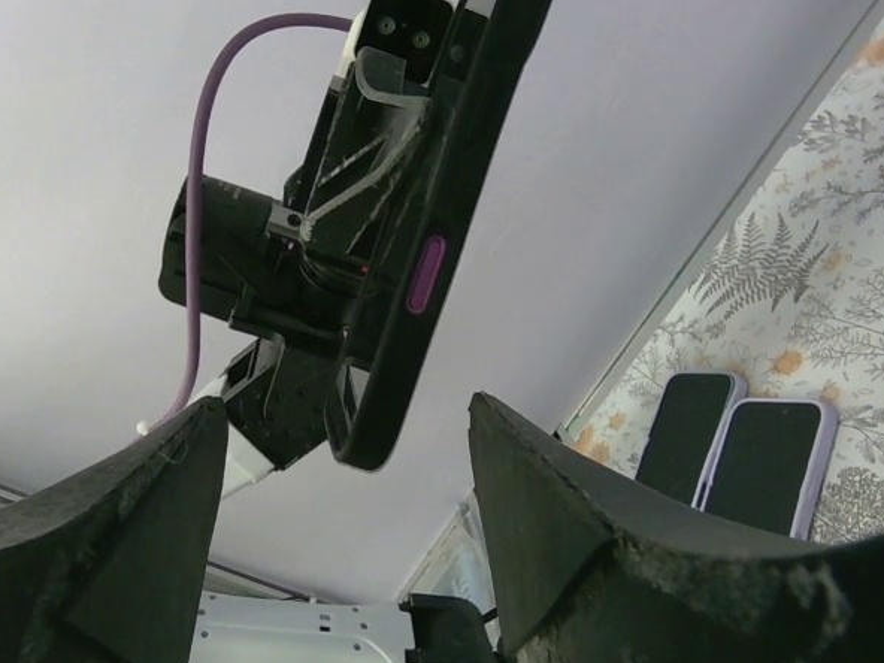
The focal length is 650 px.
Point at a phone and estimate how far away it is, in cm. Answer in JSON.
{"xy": [772, 456], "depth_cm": 42.9}
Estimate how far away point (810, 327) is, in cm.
46.0
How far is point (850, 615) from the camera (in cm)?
3.9
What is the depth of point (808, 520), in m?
0.396
